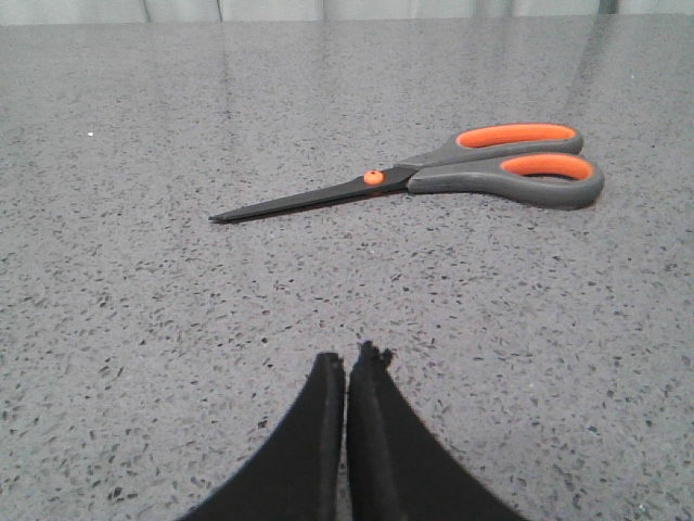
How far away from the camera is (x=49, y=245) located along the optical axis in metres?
0.227

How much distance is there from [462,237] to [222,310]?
10.6 cm

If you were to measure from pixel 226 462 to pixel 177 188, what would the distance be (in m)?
0.158

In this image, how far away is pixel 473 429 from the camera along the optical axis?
15.4cm

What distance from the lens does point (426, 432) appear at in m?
0.082

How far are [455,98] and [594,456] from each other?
0.896 ft

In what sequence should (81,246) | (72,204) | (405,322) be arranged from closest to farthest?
(405,322) → (81,246) → (72,204)

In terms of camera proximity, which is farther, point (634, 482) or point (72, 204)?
point (72, 204)

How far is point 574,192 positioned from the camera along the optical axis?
0.246 metres

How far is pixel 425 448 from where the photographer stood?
7.7cm

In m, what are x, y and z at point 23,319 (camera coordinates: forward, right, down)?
(0.191, -0.114, 0.028)

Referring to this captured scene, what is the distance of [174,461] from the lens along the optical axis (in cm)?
14.6

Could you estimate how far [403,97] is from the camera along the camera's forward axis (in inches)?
14.67

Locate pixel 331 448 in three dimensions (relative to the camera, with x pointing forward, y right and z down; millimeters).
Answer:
(77, -2, 30)

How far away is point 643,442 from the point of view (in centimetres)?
15.1

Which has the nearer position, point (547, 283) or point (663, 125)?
point (547, 283)

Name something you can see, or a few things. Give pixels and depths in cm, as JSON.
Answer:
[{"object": "scissors", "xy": [434, 175], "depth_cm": 26.3}]

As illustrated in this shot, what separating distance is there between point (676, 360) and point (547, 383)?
46mm
